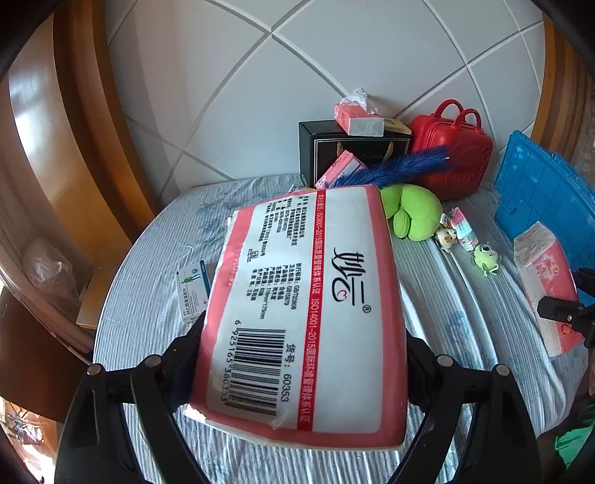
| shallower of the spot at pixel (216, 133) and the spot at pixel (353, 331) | spot at pixel (353, 331) |
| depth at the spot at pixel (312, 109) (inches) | 21.0 |
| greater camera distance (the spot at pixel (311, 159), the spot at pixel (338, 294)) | spot at pixel (311, 159) |
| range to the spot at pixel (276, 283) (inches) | 3.6 |
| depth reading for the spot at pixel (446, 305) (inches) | 14.6 |
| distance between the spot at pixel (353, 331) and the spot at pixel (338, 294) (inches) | 0.6 |
